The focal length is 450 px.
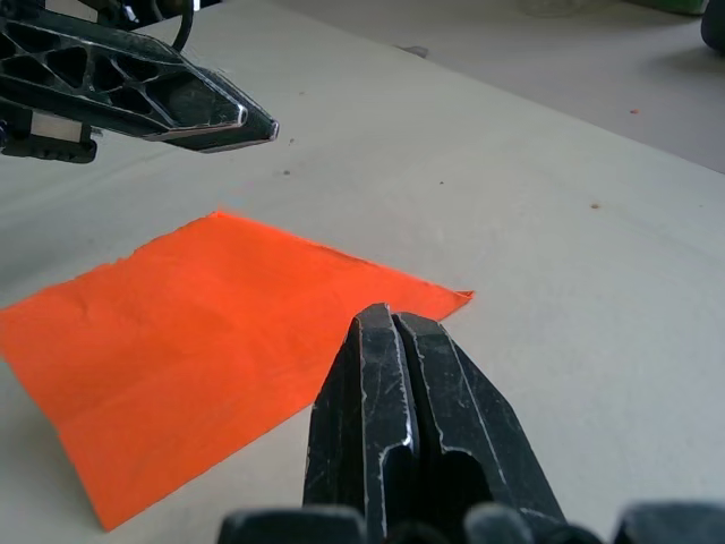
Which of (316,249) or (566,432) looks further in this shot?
(316,249)

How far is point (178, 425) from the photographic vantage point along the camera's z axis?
14.8 centimetres

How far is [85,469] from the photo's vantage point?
0.462 feet

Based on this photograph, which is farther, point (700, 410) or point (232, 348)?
point (232, 348)

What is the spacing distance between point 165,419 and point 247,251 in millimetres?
81

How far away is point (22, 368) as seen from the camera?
17.2cm

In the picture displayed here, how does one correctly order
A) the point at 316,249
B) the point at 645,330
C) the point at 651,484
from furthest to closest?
the point at 316,249 > the point at 645,330 > the point at 651,484

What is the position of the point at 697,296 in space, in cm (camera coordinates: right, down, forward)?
(12.4, 1.0, 16.2)

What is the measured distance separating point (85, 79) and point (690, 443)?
0.626ft

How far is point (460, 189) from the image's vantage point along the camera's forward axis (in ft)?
0.726

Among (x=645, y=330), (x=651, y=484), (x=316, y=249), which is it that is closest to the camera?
(x=651, y=484)

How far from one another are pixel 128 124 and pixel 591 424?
157mm

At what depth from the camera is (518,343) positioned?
0.157 meters

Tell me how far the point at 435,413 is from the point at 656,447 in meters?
0.103

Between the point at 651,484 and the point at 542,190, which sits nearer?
the point at 651,484

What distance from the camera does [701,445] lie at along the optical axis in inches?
4.92

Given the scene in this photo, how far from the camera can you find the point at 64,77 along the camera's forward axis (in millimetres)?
108

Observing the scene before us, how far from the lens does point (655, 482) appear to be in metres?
0.120

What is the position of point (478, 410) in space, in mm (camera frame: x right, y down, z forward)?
(17, 21, 64)

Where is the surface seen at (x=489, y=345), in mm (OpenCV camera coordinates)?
(45, 27, 158)

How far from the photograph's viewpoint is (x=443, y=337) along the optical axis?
0.258ft

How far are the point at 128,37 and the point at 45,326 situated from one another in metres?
0.137

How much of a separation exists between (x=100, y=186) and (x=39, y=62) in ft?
0.593
